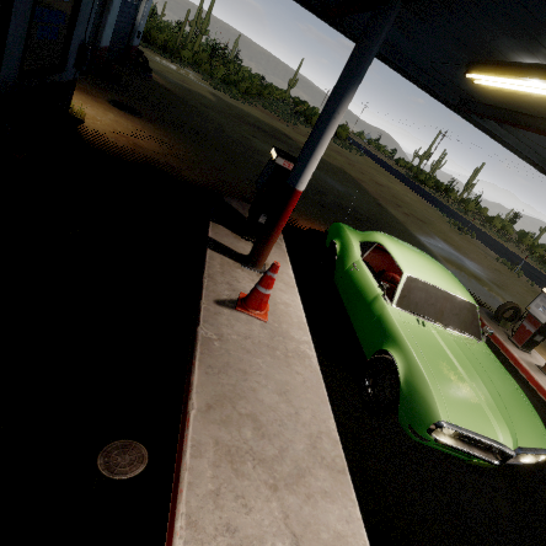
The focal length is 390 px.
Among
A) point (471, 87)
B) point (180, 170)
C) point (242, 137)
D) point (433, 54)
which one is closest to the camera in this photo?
point (433, 54)

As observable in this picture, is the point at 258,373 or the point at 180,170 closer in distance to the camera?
the point at 258,373

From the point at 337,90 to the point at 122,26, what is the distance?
1298cm

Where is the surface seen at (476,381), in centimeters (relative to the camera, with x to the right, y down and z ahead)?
(236, 126, 431)

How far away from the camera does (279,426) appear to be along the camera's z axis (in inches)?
140

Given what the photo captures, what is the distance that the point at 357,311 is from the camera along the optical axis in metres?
5.54

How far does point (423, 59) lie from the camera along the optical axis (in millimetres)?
7407

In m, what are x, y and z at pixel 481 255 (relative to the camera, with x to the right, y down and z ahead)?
(11.62, -1.01, 20.71)

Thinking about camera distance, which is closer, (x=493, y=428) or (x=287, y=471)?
(x=287, y=471)

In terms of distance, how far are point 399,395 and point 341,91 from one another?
3700mm

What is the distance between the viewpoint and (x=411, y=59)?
8021 mm

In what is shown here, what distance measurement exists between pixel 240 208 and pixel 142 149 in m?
2.69

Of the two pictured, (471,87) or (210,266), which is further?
(471,87)

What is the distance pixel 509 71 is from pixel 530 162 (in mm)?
5940

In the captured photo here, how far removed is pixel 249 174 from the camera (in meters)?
11.3

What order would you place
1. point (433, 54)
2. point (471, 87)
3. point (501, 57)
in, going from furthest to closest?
point (471, 87) → point (433, 54) → point (501, 57)

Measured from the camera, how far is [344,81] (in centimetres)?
481

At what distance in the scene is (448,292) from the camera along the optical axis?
543cm

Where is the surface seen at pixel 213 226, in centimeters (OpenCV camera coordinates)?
(-95, -76, 664)

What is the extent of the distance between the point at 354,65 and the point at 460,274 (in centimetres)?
1117

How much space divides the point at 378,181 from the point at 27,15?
26560 millimetres

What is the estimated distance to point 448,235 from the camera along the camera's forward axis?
70.1 feet

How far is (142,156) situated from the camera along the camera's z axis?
8552 millimetres
